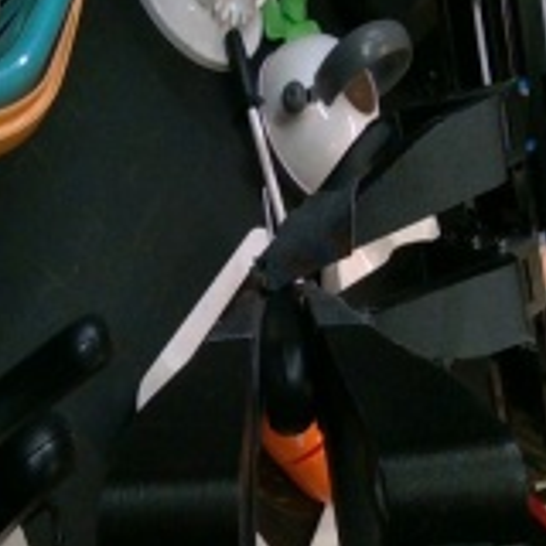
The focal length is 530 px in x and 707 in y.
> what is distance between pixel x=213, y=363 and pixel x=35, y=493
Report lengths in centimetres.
5 centimetres.
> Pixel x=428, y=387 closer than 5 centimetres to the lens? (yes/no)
No.
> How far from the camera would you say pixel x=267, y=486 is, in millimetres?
322 millimetres.
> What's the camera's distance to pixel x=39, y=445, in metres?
0.12 metres.
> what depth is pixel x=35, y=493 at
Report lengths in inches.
5 inches.
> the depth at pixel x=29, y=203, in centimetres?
30 centimetres.
